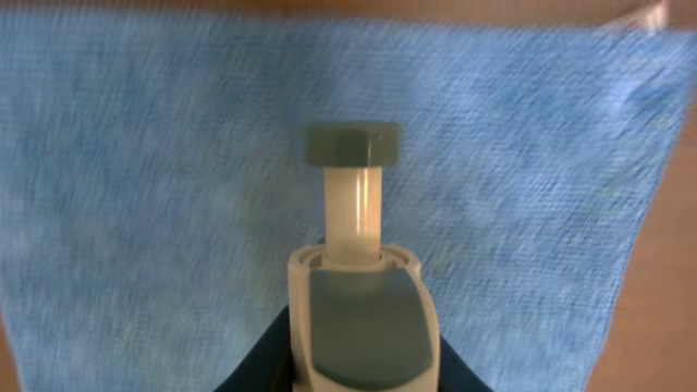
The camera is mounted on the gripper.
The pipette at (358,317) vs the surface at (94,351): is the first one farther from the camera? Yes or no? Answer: no
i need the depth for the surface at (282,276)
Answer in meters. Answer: 0.164 meters
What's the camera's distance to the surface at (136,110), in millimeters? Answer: 149 millimeters
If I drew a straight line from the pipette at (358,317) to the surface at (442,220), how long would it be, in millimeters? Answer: 92 millimeters
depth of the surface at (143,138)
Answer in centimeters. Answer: 15.2 centimeters
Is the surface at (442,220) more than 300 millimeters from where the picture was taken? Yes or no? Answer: no
